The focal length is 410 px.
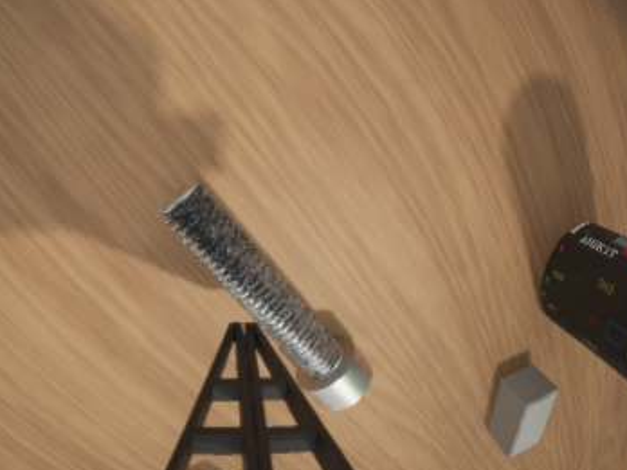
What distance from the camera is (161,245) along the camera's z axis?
0.12m

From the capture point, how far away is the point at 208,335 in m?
0.14

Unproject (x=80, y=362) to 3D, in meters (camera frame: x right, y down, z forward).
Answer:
(-0.086, 0.050, 0.130)

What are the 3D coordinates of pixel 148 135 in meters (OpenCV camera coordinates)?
(-0.049, -0.030, 0.113)

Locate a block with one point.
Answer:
(521, 409)

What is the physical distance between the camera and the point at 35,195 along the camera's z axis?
0.352 ft

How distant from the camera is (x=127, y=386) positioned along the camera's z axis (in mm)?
138

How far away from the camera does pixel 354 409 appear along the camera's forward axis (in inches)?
6.76

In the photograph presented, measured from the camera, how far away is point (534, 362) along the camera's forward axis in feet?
0.66

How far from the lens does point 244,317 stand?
141mm

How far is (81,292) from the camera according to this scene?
0.399ft

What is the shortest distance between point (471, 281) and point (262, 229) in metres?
0.09

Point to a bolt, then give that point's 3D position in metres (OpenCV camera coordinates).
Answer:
(269,299), at (-0.013, 0.019, 0.120)
